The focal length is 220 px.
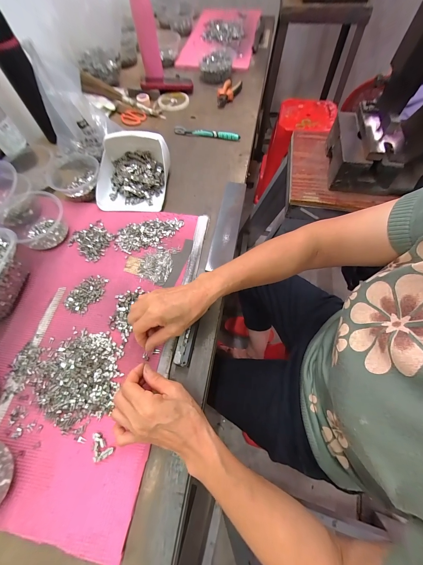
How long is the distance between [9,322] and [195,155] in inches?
21.40

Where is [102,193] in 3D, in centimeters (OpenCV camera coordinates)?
(-24.5, -20.0, 50.4)

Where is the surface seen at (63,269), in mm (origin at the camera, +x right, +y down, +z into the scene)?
(-287, -25, 432)

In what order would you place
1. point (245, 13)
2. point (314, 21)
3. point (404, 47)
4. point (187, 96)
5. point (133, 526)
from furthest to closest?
point (314, 21), point (245, 13), point (187, 96), point (404, 47), point (133, 526)

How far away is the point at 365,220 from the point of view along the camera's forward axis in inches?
11.92

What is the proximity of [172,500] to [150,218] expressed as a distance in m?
0.474

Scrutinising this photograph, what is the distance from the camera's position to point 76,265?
43.6 cm

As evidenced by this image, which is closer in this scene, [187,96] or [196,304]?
[196,304]

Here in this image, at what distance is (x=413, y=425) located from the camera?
18.7 centimetres

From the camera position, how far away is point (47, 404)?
32.7 centimetres

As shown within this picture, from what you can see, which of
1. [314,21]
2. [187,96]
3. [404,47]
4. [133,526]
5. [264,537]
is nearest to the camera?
[264,537]

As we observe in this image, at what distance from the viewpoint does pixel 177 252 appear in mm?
443

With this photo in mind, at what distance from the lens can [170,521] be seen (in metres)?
0.276

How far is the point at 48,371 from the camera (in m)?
0.346

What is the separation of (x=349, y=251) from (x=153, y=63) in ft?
3.115

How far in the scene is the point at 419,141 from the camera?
0.475m

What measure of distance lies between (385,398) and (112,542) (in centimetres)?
34.6

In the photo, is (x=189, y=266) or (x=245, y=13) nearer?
(x=189, y=266)

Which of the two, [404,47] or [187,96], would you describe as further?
[187,96]

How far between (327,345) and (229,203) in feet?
1.140

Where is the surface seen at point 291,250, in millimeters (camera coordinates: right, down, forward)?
(127, -50, 354)

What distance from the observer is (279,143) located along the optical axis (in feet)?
3.928

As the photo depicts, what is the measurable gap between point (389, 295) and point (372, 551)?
25.7cm
